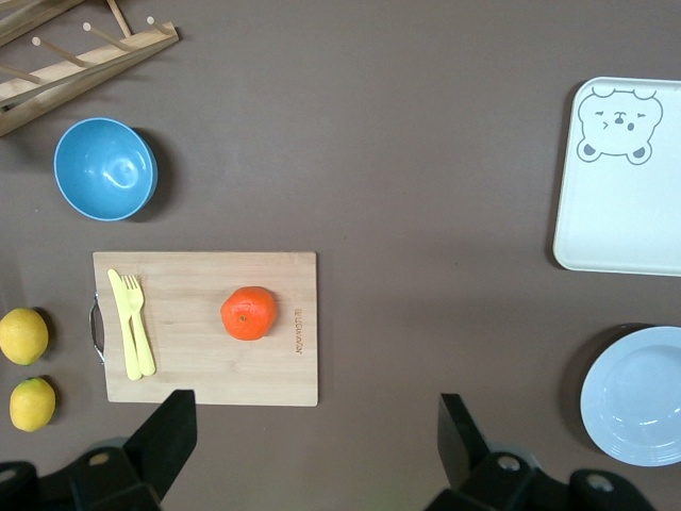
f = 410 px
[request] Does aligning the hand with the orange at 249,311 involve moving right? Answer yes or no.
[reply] no
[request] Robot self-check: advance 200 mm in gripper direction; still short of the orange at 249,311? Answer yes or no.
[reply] yes
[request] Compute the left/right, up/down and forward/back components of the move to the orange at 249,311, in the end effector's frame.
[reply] left by 117 mm, down by 40 mm and forward by 385 mm
